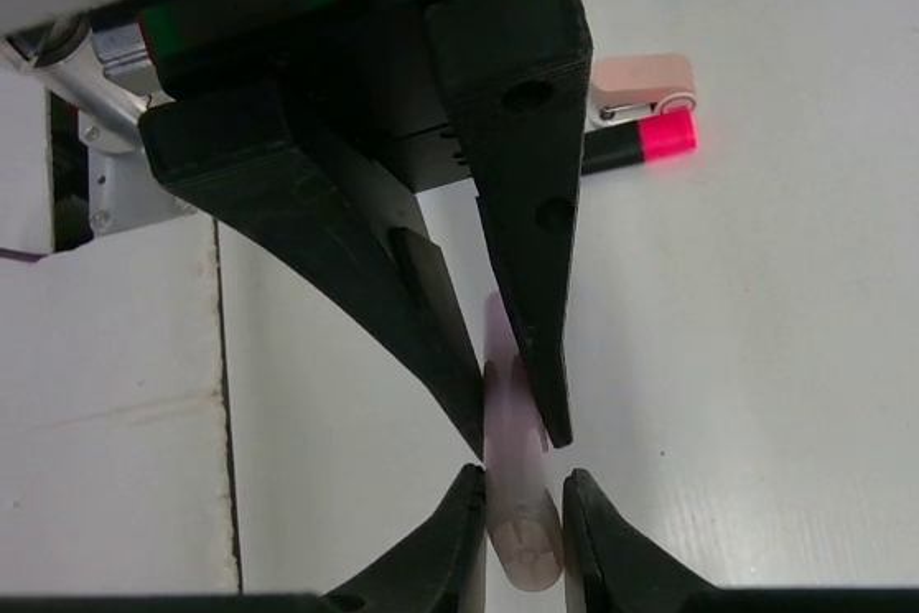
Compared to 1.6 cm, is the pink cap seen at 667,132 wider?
yes
